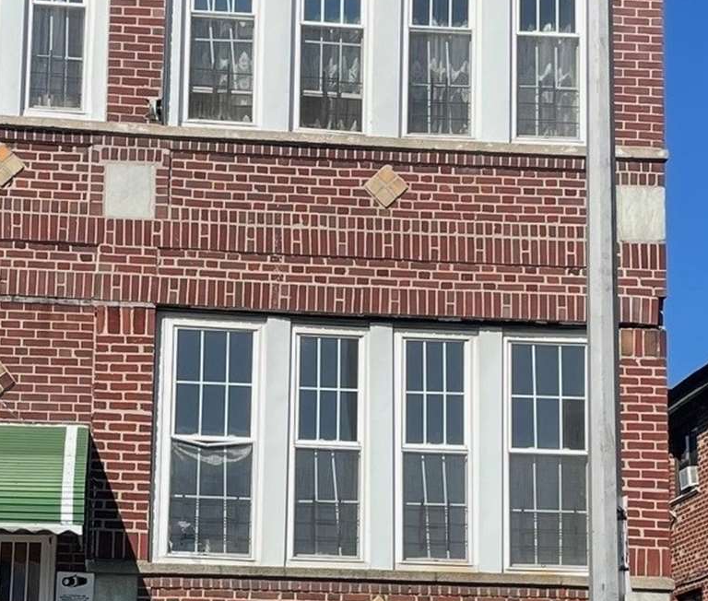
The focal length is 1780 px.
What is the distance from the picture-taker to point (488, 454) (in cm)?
1371

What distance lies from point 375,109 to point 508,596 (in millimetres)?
3945

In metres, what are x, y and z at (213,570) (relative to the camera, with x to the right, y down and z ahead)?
(-1.04, 2.00, 13.10)

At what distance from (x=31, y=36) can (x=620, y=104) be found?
472 centimetres

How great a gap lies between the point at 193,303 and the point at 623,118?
12.4 feet

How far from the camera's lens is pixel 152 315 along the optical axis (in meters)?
13.5

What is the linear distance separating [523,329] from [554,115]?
5.91ft

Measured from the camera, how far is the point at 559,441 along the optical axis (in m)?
13.9

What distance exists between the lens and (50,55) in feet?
46.1

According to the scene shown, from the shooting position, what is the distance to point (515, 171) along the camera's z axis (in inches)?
558

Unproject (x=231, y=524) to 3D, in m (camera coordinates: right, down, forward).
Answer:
(-0.92, 1.68, 13.32)

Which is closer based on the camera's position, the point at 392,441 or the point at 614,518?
the point at 614,518

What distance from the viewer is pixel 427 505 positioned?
1361 cm

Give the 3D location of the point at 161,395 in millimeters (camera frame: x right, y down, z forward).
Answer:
(-1456, 722, 13422)

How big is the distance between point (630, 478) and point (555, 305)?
145cm

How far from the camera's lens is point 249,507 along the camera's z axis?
13.4m

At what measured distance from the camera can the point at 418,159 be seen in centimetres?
1410

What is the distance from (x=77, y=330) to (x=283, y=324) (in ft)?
5.17

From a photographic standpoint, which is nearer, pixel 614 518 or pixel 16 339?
pixel 614 518

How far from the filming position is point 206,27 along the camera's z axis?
1426cm

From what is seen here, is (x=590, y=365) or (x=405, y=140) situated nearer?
(x=590, y=365)
